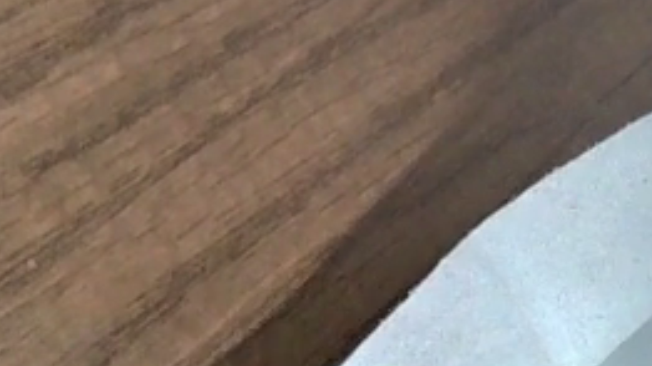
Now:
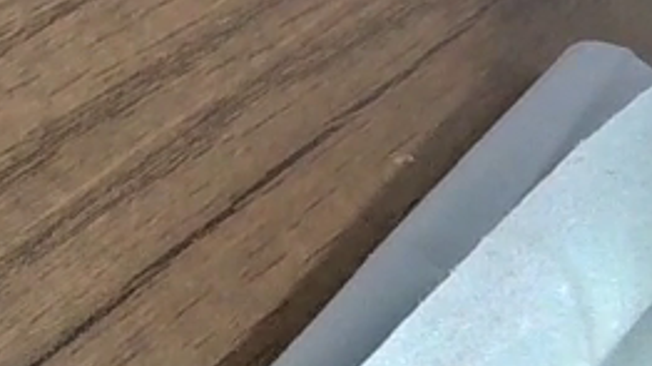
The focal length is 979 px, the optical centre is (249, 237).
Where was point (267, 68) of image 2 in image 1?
[375, 203]
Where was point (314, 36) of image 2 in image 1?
[418, 167]
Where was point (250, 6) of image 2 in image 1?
[357, 140]
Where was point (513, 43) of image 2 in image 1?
hidden
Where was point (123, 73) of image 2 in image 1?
[242, 214]
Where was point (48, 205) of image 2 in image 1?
[177, 351]
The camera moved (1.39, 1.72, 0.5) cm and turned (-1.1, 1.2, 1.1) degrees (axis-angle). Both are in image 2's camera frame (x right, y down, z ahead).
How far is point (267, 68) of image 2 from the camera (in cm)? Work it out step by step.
Match in image 1: (375, 203)
Lens distortion: small
With the camera's turn undone = (375, 203) rotated by (1.1, -1.2, -1.1) degrees = (353, 182)
Parallax in y = 182 - 68 = 114 px
Pixels from centre = 182 - 237 = -55 px
Depth = (focal length · move down - pixels from centre · move ahead) / parallax = (979 · 1.72 - (-55) · 0.5) / 114 = (1683.88 - (-27.5)) / 114 = 1711.38 / 114 = 15.0 cm
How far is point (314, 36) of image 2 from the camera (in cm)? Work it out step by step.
Match in image 1: (418, 167)
Lens distortion: small
With the camera's turn undone = (418, 167) rotated by (1.1, -1.2, -1.1) degrees = (396, 145)
Parallax in y = 145 - 36 = 109 px
Pixels from centre = 145 - 237 = -92 px
Depth = (focal length · move down - pixels from centre · move ahead) / parallax = (979 · 1.72 - (-92) · 0.5) / 109 = (1683.88 - (-46)) / 109 = 1729.88 / 109 = 15.9 cm
